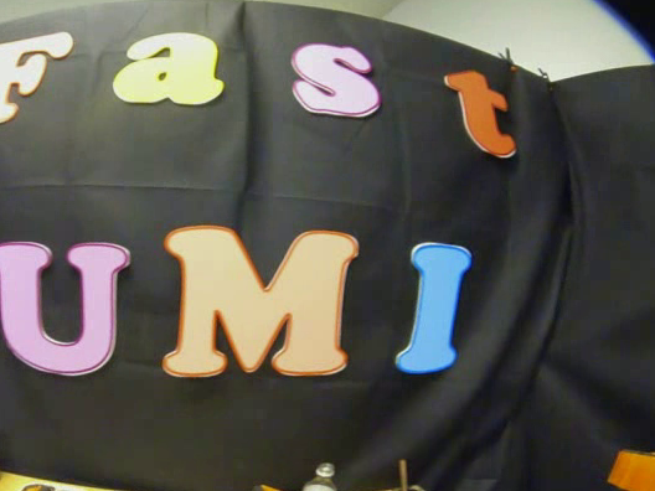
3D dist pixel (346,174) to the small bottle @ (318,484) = 63 cm.
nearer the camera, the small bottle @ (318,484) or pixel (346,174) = The small bottle @ (318,484).
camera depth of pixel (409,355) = 76 cm.
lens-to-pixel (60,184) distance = 64 cm.
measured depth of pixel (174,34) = 75 cm.
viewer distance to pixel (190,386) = 66 cm.
